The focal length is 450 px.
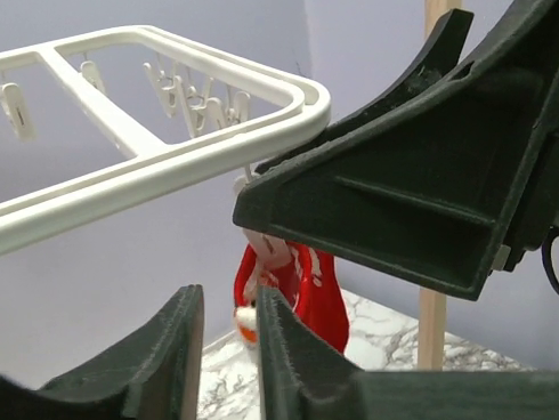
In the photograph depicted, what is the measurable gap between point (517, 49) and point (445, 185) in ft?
0.138

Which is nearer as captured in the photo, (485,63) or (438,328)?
(485,63)

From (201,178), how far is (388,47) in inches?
23.10

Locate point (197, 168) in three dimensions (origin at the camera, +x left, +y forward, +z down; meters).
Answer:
(0.032, 0.176, -0.016)

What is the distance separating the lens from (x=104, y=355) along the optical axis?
8.4 centimetres

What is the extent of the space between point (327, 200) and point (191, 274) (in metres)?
0.601

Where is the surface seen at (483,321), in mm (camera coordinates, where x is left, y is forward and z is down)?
(-324, 721, 178)

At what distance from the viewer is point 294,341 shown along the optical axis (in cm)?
9.3

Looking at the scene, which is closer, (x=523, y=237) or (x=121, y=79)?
(x=523, y=237)

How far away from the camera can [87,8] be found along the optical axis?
545 millimetres

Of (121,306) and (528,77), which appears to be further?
(121,306)

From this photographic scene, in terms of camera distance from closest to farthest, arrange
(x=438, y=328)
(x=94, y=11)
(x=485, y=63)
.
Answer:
(x=485, y=63) → (x=438, y=328) → (x=94, y=11)

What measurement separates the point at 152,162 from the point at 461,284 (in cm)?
11.7

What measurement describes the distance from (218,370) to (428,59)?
1.996 ft

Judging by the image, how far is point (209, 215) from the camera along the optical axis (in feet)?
2.362

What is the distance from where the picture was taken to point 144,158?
16.8 centimetres

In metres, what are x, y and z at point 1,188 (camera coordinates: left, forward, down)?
(0.321, 0.496, -0.025)

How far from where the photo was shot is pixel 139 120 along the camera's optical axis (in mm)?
606

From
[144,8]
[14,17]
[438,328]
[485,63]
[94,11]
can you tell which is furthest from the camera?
[144,8]

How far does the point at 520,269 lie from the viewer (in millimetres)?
654

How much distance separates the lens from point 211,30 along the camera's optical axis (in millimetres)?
664

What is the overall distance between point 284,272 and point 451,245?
7.3cm

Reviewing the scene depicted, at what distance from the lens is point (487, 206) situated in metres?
0.143
